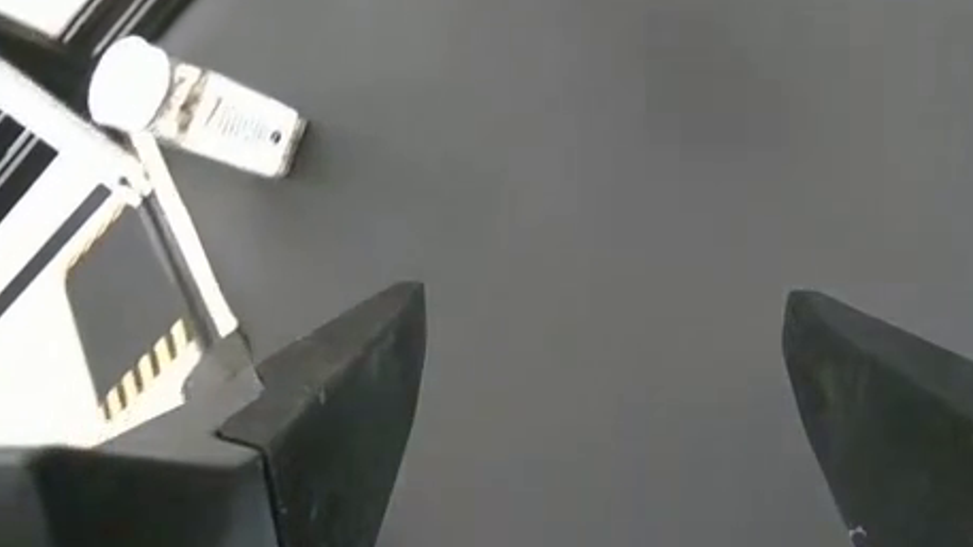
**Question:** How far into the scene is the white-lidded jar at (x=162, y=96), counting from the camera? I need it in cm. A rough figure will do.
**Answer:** 34 centimeters

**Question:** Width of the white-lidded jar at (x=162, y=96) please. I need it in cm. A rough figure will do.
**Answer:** 4 centimeters

